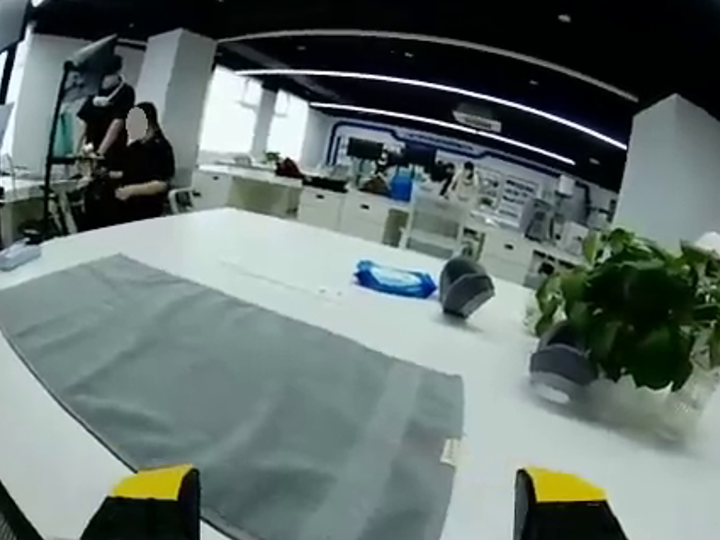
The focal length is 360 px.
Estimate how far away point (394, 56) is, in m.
4.08
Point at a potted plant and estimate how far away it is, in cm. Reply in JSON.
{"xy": [651, 311], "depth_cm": 38.3}
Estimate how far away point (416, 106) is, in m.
5.39
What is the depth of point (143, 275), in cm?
57.4
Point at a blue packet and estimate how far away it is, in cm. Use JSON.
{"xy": [379, 277], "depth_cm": 75.5}
